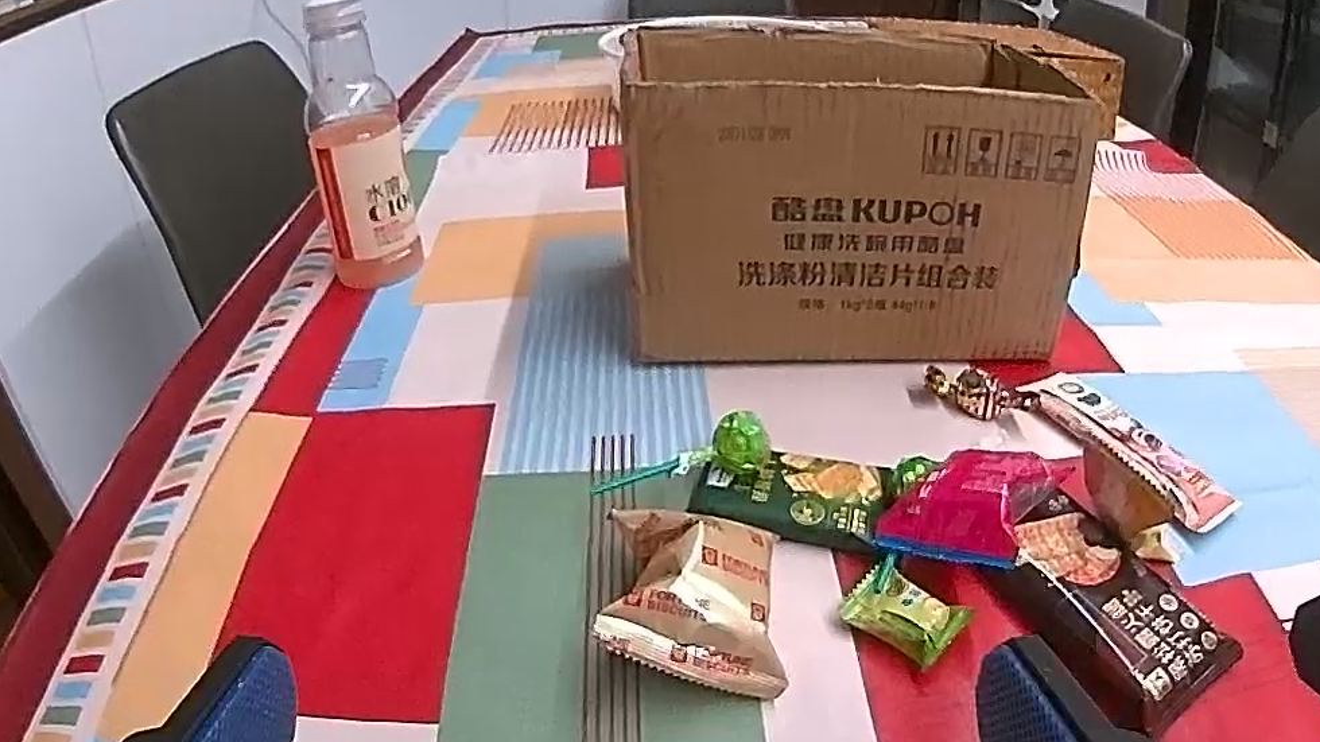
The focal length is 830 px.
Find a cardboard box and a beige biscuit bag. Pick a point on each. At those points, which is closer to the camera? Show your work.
Cardboard box: at (881, 194), depth ~ 36.6 cm
Beige biscuit bag: at (694, 613), depth ~ 26.2 cm
Depths: 26.2 < 36.6
Closer to the camera: beige biscuit bag
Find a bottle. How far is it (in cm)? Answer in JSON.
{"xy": [357, 146], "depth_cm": 48.2}
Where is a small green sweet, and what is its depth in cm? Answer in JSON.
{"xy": [738, 443], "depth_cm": 33.5}
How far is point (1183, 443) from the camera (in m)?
0.361
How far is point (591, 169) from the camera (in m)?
0.690
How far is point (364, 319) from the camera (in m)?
0.501
